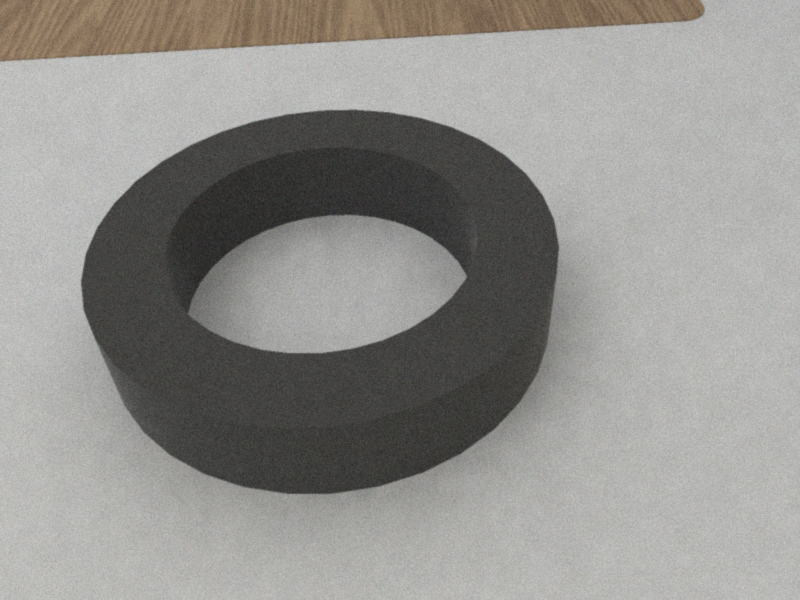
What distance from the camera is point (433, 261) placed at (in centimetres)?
22.9

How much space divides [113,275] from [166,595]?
7.5cm

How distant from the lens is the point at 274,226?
0.242 meters

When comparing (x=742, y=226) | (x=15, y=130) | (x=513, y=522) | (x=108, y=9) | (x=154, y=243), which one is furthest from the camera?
(x=108, y=9)

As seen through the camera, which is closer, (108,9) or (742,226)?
(742,226)

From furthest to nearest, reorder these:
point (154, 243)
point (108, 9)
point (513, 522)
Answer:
point (108, 9) → point (154, 243) → point (513, 522)

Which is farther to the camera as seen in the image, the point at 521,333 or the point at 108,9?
the point at 108,9

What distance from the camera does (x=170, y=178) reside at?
0.723 ft

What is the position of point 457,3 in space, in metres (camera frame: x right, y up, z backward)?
(0.024, 0.122, -0.339)

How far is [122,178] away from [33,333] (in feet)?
0.221

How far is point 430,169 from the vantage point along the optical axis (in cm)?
21.9

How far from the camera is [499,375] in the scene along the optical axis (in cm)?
17.5

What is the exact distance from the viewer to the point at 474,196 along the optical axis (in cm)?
21.0

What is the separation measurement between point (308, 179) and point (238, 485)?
3.68 inches

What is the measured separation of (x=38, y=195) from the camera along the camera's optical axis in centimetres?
25.7

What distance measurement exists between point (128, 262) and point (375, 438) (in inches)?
3.04

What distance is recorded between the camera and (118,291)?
0.190m

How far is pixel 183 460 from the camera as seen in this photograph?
0.184 metres

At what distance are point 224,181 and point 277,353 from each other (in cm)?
6.7

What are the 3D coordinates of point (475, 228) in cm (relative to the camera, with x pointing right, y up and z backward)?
(1.9, 1.8, -20.3)

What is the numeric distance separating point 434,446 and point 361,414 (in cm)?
2.2

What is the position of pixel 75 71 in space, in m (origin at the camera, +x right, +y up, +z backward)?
(-0.123, 0.087, -0.312)

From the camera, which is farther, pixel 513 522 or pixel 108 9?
pixel 108 9
